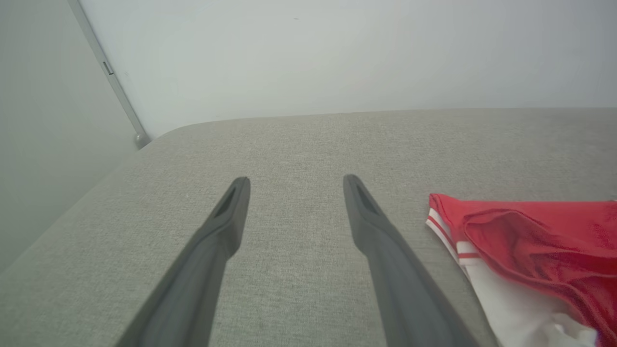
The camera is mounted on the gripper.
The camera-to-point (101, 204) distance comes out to 30.2cm.
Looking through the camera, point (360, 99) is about 62.9cm away.
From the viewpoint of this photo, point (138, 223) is 25.9cm away.
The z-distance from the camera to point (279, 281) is 19.0cm.
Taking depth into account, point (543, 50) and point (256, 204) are 71.5cm apart.
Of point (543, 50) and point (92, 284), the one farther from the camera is point (543, 50).
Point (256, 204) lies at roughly 26.0cm from the camera.
